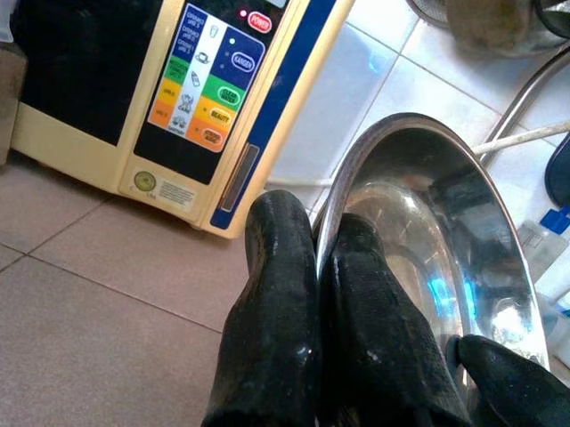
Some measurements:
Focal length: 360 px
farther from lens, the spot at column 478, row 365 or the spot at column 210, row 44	The spot at column 210, row 44
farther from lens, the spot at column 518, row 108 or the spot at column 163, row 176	The spot at column 518, row 108
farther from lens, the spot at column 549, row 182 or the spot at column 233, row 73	The spot at column 549, row 182
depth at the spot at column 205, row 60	11.2 inches
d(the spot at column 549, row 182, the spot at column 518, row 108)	5.1 inches
